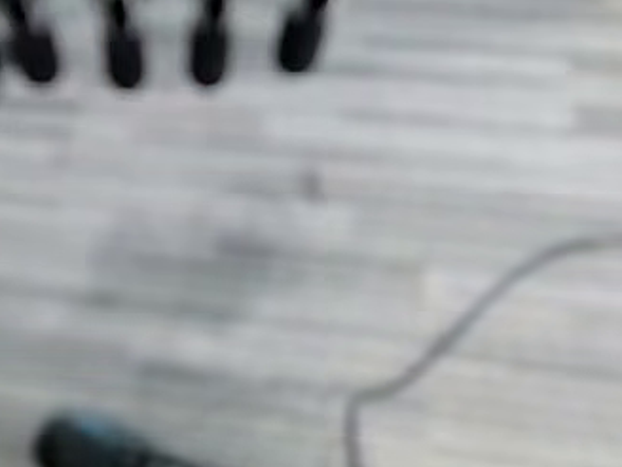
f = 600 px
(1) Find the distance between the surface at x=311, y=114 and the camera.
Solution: 70.2 centimetres
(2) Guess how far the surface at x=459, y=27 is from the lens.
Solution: 76.3 centimetres
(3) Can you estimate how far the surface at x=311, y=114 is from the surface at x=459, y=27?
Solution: 21.5 centimetres
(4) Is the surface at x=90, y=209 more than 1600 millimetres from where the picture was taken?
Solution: no
